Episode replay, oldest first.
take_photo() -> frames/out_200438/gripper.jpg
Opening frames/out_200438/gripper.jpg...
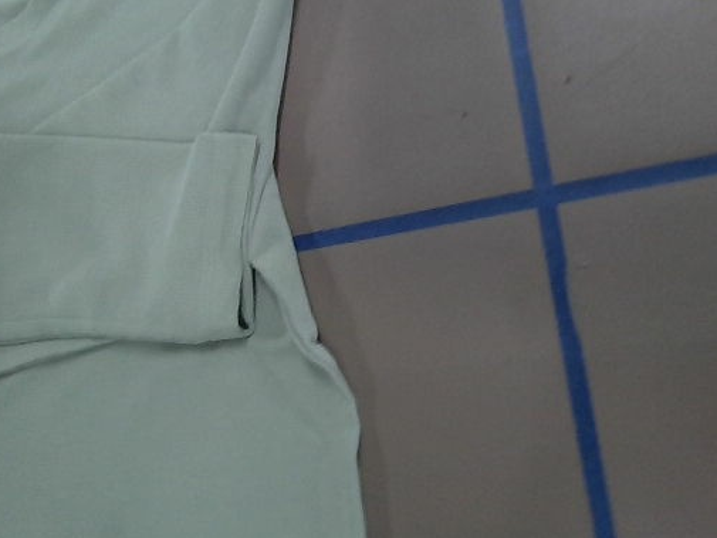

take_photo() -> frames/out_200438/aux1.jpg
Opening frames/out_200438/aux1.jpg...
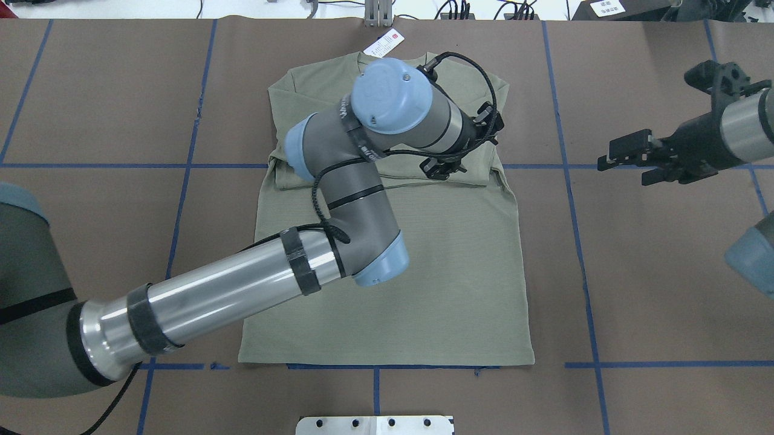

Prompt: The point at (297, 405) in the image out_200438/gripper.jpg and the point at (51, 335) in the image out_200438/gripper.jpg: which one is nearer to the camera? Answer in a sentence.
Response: The point at (297, 405) in the image out_200438/gripper.jpg sits closer.

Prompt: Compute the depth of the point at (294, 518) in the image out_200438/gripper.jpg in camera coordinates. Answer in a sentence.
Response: It's roughly 362 millimetres from the lens.

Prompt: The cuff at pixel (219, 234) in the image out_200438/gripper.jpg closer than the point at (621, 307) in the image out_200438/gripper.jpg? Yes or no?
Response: No.

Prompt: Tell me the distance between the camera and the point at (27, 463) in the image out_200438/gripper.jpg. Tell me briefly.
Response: Around 433 millimetres.

